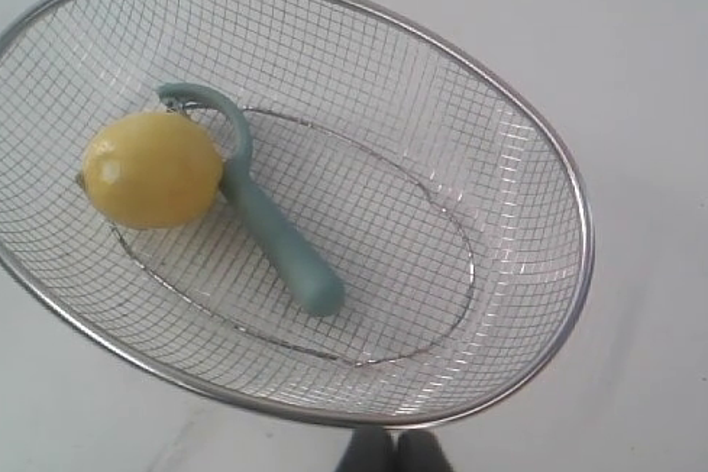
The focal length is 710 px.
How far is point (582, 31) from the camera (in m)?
0.454
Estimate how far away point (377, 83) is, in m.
0.398
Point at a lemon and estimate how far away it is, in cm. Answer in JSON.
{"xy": [152, 165], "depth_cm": 33.5}
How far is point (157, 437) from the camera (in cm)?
35.3
